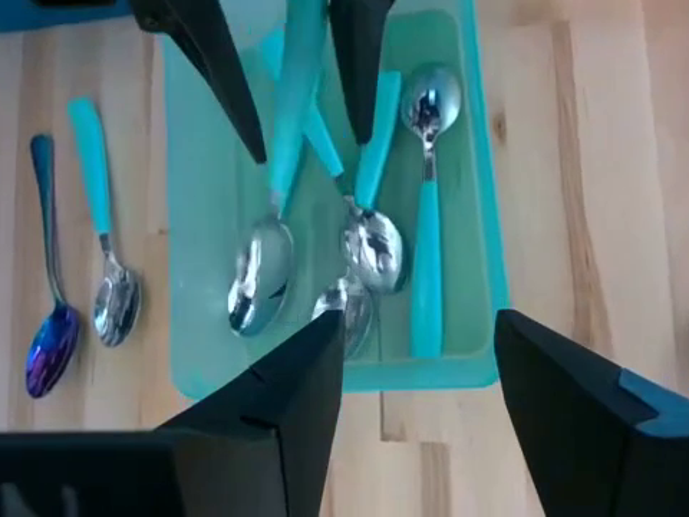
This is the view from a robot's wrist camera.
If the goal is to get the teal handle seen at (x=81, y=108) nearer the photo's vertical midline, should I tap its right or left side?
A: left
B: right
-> A: left
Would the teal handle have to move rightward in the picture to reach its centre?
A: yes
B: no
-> A: yes
